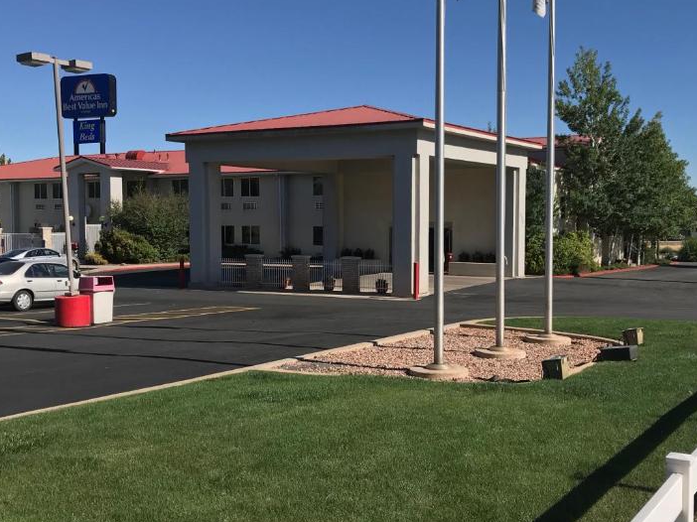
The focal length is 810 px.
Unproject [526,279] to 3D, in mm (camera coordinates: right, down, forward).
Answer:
(7706, 794, 34511)

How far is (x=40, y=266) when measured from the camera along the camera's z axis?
2479cm

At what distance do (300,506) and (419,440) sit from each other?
1.98 meters

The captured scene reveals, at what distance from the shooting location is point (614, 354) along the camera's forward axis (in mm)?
12263

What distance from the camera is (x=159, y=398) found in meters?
9.93

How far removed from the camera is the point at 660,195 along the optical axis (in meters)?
44.0

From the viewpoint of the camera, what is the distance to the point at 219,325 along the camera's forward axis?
761 inches

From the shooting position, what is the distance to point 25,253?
34070mm

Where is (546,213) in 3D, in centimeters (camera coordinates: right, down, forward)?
(373, -89, 1501)

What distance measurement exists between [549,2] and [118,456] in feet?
36.5

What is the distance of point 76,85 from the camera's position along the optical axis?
25407mm

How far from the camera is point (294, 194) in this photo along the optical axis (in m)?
48.3

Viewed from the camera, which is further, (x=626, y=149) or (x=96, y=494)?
(x=626, y=149)

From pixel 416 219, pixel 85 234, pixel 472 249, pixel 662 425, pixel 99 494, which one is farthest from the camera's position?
pixel 85 234

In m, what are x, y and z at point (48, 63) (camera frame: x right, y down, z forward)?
(-6.74, -4.46, 18.56)

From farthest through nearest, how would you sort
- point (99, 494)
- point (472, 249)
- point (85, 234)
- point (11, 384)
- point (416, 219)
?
1. point (85, 234)
2. point (472, 249)
3. point (416, 219)
4. point (11, 384)
5. point (99, 494)

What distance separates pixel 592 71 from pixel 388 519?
1674 inches

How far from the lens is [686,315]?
2083 centimetres

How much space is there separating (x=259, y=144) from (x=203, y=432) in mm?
23866

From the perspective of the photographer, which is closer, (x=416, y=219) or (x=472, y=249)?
(x=416, y=219)

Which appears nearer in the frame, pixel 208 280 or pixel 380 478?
pixel 380 478

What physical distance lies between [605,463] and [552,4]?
32.9ft

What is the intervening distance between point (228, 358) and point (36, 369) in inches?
118
